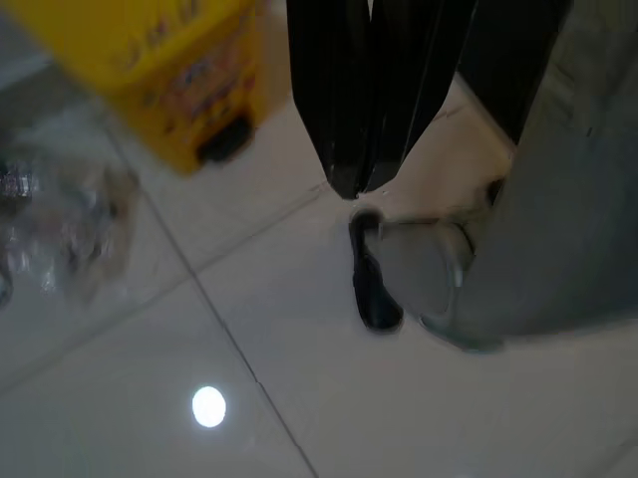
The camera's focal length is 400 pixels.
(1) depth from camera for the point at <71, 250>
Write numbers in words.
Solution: Twenty-four inches
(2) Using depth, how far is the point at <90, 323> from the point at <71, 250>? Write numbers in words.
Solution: Five inches
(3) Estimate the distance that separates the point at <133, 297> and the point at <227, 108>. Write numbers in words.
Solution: Thirteen inches
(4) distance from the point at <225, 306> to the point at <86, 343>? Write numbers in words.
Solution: Eight inches
